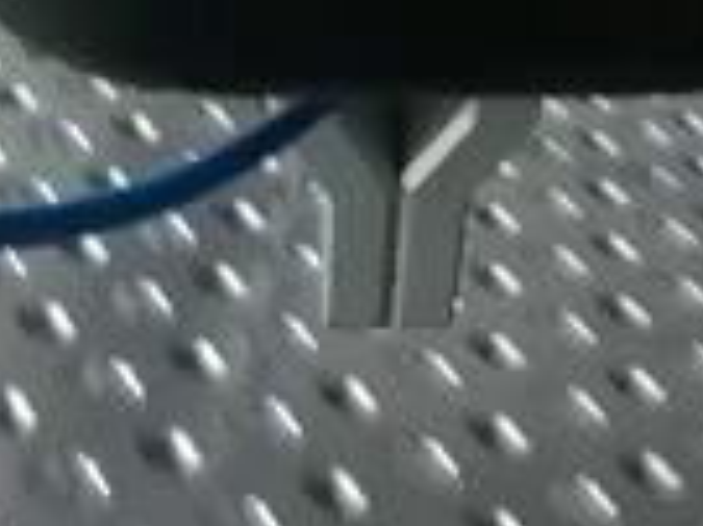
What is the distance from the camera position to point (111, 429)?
0.18 m

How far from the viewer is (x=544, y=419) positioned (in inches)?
8.24

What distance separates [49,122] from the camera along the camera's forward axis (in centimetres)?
24.6

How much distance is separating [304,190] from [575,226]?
46mm

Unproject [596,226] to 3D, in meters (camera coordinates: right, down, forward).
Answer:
(0.040, -0.006, 0.262)

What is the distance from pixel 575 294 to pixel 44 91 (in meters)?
0.09

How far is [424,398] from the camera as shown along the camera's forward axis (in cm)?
20.6

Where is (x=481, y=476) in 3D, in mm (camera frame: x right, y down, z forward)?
(16, 26, 196)

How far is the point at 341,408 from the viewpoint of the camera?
7.89 inches

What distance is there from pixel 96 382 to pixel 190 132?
0.239 ft

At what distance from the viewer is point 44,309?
202mm

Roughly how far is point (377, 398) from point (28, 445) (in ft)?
0.15

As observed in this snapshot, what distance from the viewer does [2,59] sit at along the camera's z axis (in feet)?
0.85

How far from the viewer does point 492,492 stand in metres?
0.19

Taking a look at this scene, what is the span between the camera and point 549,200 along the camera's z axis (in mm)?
267

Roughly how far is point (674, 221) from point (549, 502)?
9.0cm

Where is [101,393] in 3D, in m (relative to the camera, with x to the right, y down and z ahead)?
(-0.030, 0.016, 0.190)
